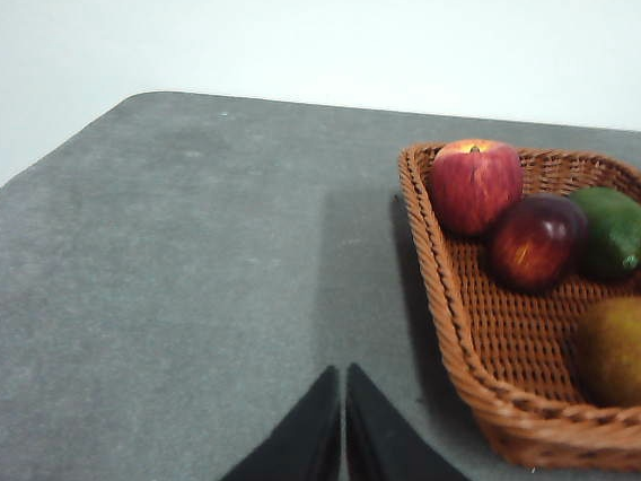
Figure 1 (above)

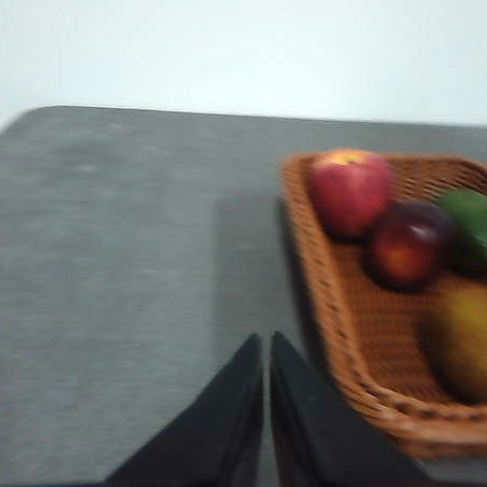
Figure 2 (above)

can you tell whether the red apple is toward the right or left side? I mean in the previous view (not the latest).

right

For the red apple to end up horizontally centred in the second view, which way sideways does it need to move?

left

